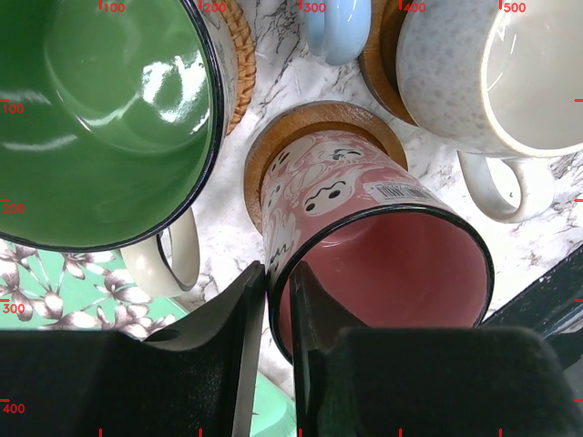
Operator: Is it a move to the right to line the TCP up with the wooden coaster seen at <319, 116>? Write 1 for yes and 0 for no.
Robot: 1
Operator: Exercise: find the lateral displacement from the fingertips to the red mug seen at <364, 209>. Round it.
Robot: 3 cm right
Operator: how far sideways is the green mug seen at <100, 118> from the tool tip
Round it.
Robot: 10 cm left
